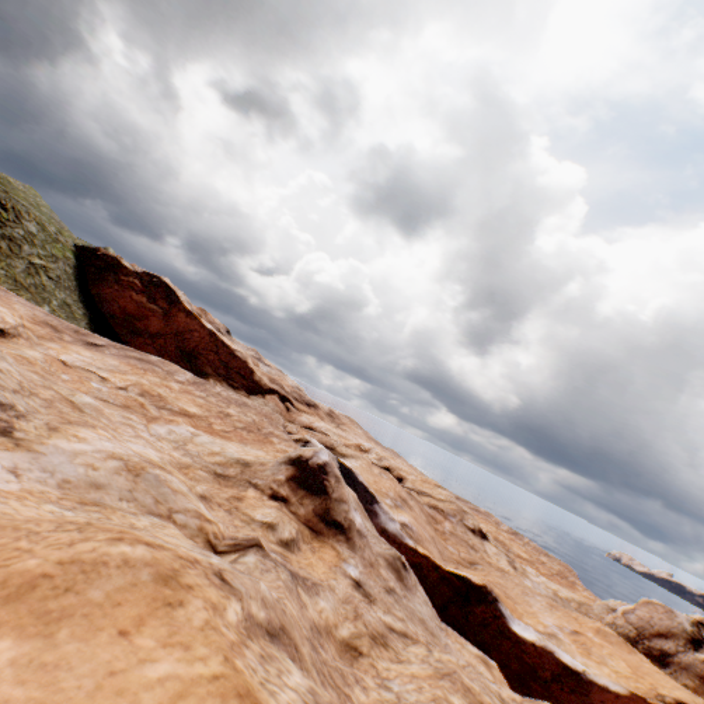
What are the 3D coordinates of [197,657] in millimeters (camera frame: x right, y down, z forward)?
(-2218, 4353, 6309)

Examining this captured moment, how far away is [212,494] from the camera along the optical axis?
1701cm

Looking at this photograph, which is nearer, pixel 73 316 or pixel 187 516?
pixel 187 516

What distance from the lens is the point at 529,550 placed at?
2280 inches

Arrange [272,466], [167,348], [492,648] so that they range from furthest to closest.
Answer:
[167,348], [492,648], [272,466]

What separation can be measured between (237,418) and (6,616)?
76.8 ft

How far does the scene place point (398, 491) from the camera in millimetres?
32877

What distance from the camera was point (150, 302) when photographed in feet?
152

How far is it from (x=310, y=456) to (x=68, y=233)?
136 feet

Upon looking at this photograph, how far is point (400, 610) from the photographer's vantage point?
18.1m

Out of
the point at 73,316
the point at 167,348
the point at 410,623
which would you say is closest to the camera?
the point at 410,623

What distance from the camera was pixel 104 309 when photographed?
145ft

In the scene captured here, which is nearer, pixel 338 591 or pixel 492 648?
pixel 338 591

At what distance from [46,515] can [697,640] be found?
50.3 m

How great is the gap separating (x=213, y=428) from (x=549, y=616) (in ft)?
80.4

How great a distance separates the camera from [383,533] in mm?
27074

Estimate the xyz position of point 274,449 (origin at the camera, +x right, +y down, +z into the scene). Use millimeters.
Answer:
(-4769, 5946, 27018)

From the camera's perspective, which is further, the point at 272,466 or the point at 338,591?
the point at 272,466

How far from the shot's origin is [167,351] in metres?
43.9

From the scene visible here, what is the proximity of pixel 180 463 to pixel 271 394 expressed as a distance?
32098 millimetres

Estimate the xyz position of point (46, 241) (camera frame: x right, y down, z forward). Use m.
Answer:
(-29.23, -10.46, 41.68)

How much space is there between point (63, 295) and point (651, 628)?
60.1 meters

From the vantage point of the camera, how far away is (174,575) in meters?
7.89
